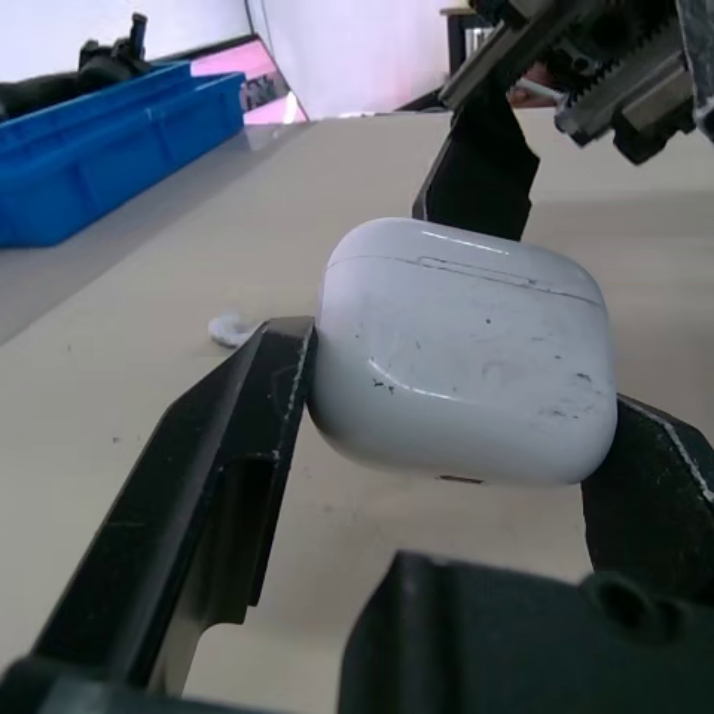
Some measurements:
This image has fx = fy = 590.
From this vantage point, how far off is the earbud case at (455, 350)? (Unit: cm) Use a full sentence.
Looking through the camera, the earbud case at (455, 350) is about 8.6 centimetres away.
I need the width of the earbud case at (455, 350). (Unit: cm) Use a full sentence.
In reality, the earbud case at (455, 350) is 4.5 centimetres wide.
